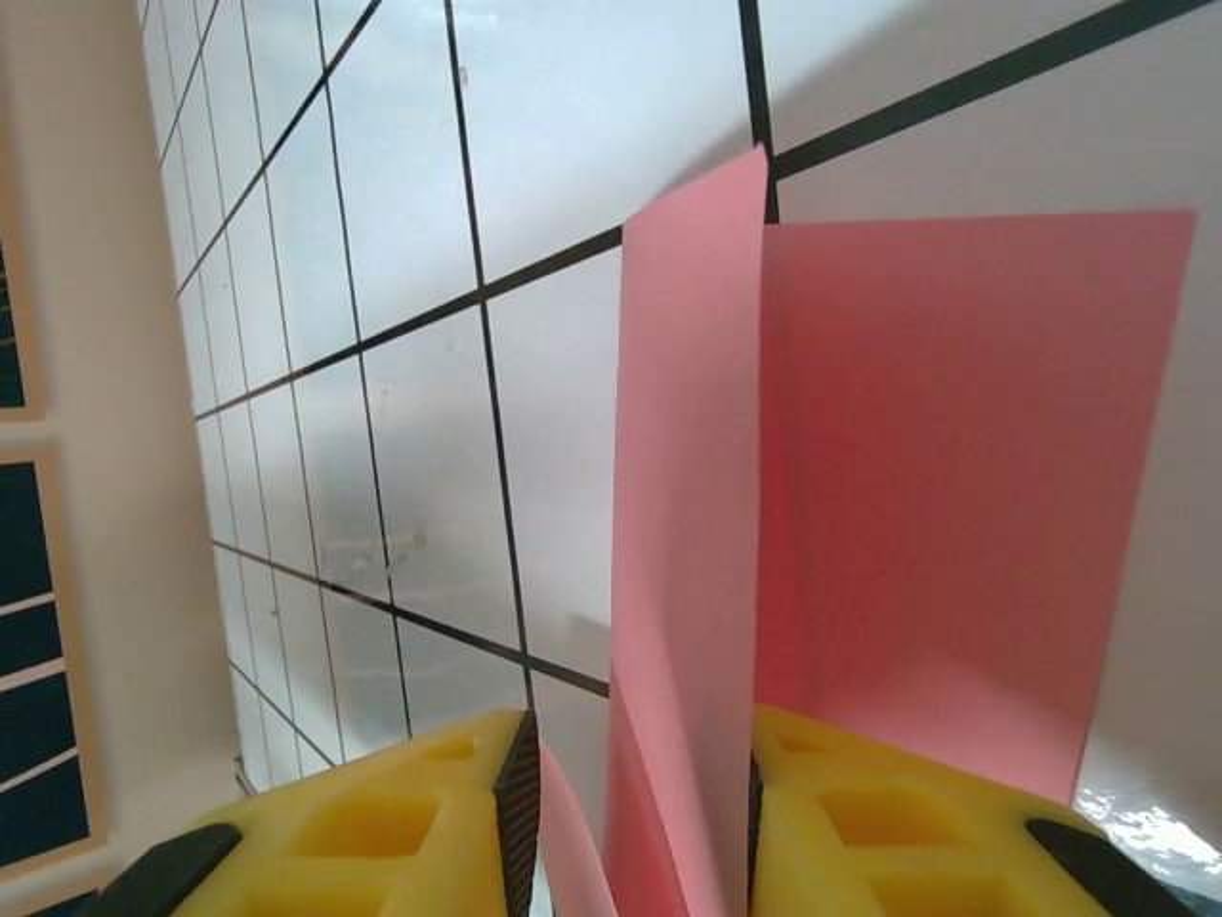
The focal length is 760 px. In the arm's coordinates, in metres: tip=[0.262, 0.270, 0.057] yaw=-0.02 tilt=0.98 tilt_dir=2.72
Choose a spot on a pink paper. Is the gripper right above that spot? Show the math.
Pink paper: at (965, 367)
Where the gripper would land: (849, 660)
Error right in the picture ≈ 0.016 m
Error up in the picture ≈ 0.045 m
Picture right, in the arm's axes = (cos(yaw), sin(yaw)) = (cos(-0.02), sin(-0.02)) = (1.000, -0.020)
Picture up, in the arm's axes = (-sin(yaw), cos(yaw)) = (0.020, 1.000)
Move = error right × picture right + error up × picture up = 0.016 × (1.000, -0.020) + 0.045 × (0.020, 1.000) = (0.017, 0.045) m
New position = tip + move = (0.262, 0.270) + (0.017, 0.045) = (0.279, 0.315) m
Distance to move = √(0.017² + 0.045²) = 0.048 m
Lined up (within 0.02 m)? 0.048 ≥ 0.02, so no
